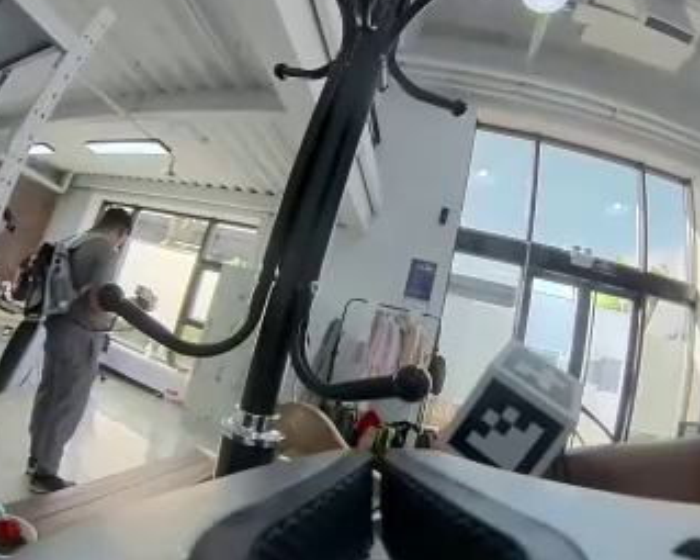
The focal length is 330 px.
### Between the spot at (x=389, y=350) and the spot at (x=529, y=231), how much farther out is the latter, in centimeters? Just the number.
52

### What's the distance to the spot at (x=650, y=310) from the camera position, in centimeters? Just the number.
330

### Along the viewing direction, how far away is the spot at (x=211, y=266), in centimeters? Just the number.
438

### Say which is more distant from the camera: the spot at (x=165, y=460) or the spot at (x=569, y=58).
spot at (x=569, y=58)

